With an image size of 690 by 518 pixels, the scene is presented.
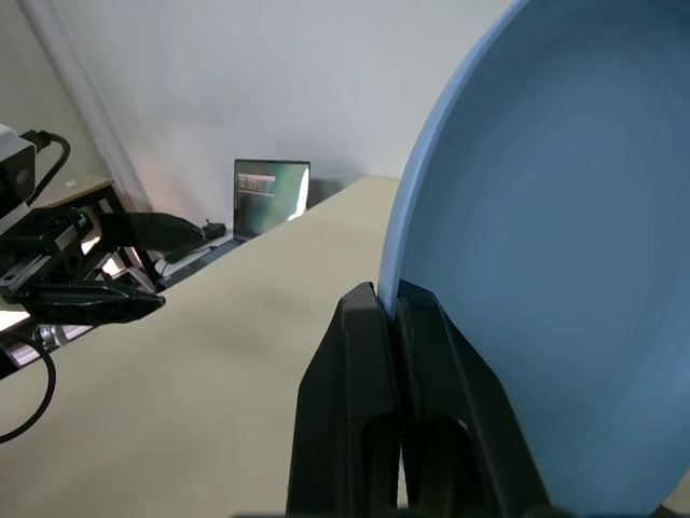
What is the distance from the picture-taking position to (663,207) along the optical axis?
15.5 cm

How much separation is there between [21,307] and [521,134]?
269 millimetres

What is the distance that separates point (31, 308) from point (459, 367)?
0.255 meters

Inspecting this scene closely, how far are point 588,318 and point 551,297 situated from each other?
25mm

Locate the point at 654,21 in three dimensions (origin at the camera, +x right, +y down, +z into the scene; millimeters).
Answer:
(94, -71, 126)

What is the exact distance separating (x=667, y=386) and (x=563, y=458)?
5.7 cm

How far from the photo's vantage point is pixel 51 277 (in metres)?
0.252

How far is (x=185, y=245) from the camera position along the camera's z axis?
0.971ft

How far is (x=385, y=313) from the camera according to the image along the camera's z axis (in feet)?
0.269

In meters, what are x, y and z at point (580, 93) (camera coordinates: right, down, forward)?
(0.071, -0.049, 0.124)

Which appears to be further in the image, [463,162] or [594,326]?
[594,326]

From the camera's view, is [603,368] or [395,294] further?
[603,368]

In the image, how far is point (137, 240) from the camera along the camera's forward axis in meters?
0.298

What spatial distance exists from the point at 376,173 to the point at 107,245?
58.8cm

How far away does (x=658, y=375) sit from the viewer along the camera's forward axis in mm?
168

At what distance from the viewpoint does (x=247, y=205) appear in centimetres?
101.2

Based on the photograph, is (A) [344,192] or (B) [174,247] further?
(A) [344,192]

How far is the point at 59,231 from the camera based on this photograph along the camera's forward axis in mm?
255

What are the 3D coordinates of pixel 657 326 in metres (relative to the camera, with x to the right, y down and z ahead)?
(0.126, 0.027, 0.168)

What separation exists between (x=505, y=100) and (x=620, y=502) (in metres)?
0.145

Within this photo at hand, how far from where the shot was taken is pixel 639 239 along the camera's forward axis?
154 mm

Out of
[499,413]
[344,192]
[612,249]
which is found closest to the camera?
[499,413]

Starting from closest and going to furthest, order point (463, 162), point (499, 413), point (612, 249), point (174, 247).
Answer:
point (499, 413) < point (463, 162) < point (612, 249) < point (174, 247)
